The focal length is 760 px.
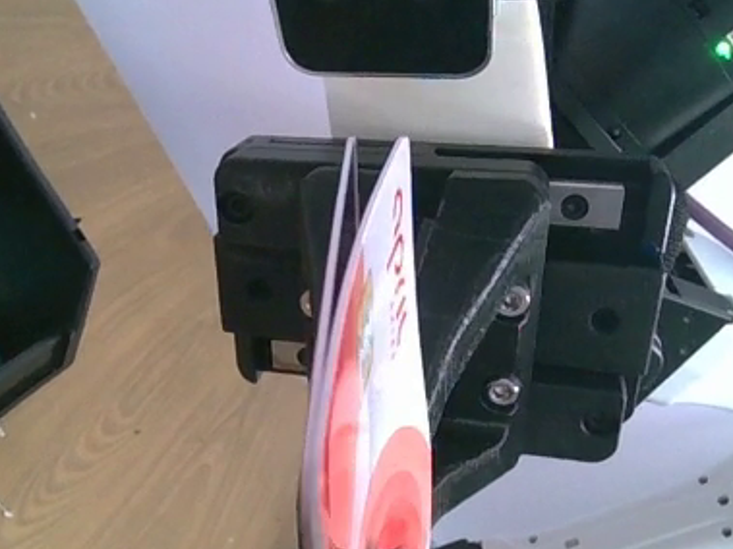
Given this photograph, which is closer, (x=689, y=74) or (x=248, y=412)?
(x=689, y=74)

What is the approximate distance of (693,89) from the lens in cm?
21.5

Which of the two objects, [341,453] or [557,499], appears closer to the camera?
[341,453]

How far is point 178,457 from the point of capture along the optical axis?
50.3 cm

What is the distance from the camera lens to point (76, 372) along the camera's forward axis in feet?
1.47

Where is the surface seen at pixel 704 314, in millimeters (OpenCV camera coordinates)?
(120, 14, 272)

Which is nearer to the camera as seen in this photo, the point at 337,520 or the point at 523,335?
the point at 337,520

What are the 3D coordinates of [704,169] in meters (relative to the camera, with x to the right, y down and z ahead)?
(0.105, -0.032, 0.241)

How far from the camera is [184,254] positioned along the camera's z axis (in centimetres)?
63.7

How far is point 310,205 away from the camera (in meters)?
0.15

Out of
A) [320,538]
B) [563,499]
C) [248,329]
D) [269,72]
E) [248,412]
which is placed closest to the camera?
[320,538]

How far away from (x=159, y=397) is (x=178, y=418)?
0.02m

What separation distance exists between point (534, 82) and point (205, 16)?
59.1 cm

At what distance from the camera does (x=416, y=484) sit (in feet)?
0.32

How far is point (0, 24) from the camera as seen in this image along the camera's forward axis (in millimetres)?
541

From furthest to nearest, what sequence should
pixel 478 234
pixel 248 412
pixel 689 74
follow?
pixel 248 412 > pixel 689 74 > pixel 478 234

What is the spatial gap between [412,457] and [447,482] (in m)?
0.04

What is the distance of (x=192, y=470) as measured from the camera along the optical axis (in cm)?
51.0

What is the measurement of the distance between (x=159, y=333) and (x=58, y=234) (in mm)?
185

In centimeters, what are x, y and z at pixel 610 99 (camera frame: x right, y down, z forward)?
(6.8, -4.9, 21.7)

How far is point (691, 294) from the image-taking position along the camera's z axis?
0.902ft

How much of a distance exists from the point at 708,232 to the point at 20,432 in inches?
13.79

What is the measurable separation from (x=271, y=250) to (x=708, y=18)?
0.13 meters
